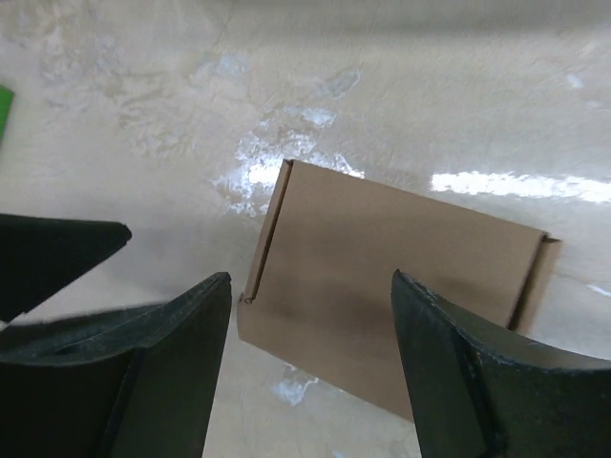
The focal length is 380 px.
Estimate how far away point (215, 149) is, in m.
0.25
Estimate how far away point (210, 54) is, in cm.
24.8
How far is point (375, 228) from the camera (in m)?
0.18
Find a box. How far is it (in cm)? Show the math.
Pixel: (338, 233)
Endpoints: (362, 398), (423, 196)
Size in pixels = sqrt((423 - 362)^2 + (398 - 196)^2) = 211 px
Physical size ≈ 10.5 cm
Distance = focal length * physical size / size in pixels = 380 * 10.5 / 211 = 18.9 cm
